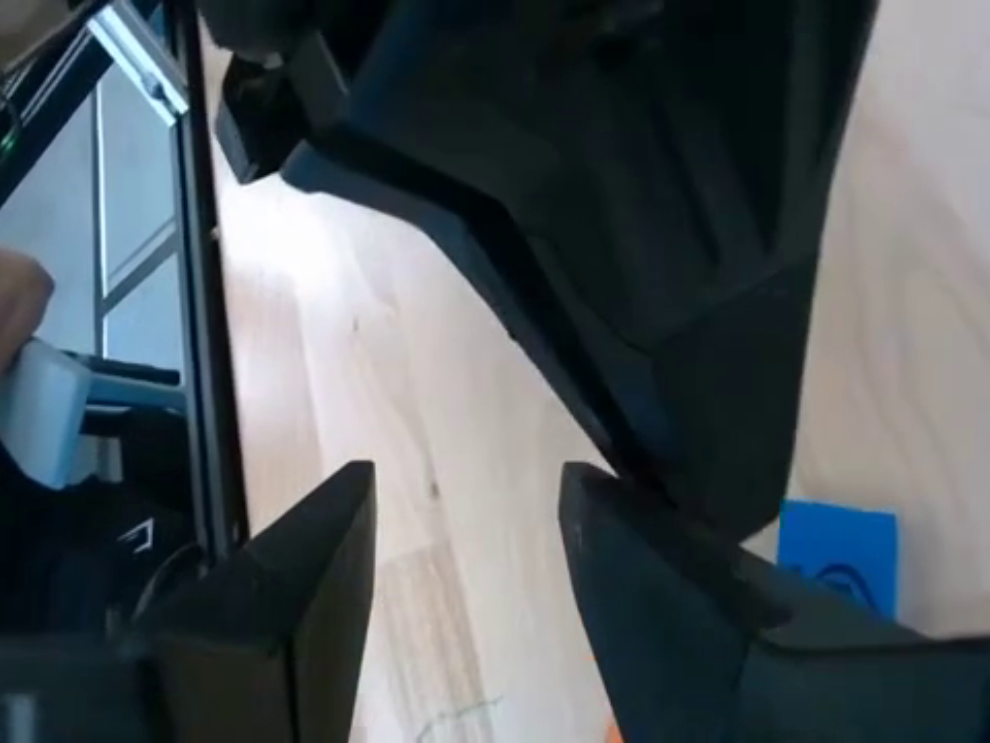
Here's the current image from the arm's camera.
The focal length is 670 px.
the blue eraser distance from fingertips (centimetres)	7.9
